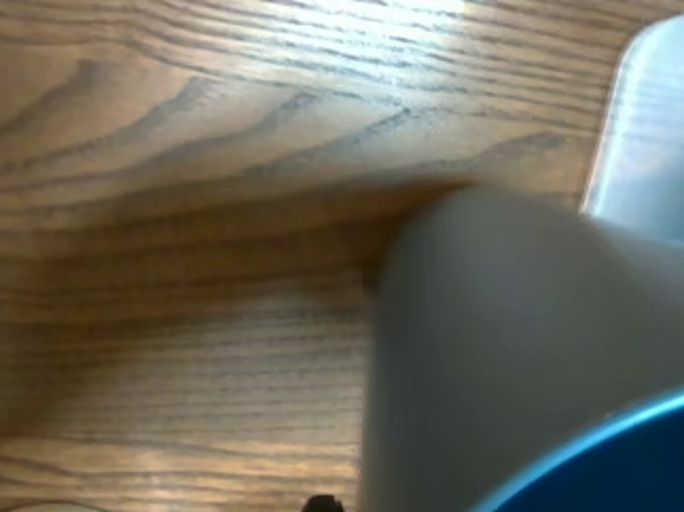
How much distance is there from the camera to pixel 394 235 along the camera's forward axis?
229 mm

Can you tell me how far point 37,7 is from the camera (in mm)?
194

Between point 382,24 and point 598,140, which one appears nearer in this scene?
point 382,24

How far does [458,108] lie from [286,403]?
11.5cm

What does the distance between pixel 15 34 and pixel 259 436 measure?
0.146m

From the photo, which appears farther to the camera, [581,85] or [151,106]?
[581,85]

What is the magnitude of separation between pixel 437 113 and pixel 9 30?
0.126m

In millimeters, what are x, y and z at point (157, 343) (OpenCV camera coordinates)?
(-60, 29, 226)

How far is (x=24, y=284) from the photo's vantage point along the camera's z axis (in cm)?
21.3

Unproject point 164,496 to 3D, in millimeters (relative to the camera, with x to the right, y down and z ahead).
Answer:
(-62, 85, 241)

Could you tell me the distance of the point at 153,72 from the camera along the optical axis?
0.668 feet

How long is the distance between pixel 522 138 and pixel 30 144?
15.2 cm

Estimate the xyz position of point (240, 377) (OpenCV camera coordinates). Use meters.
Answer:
(-0.034, 0.041, 0.234)

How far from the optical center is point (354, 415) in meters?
0.245

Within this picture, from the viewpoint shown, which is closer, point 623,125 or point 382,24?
point 382,24

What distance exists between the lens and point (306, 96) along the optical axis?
0.212m

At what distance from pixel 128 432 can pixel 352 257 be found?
0.096m

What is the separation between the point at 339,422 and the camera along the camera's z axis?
0.801 ft

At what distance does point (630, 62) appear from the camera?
22.5 cm

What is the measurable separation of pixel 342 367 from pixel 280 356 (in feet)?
0.072

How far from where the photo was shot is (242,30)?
205 millimetres
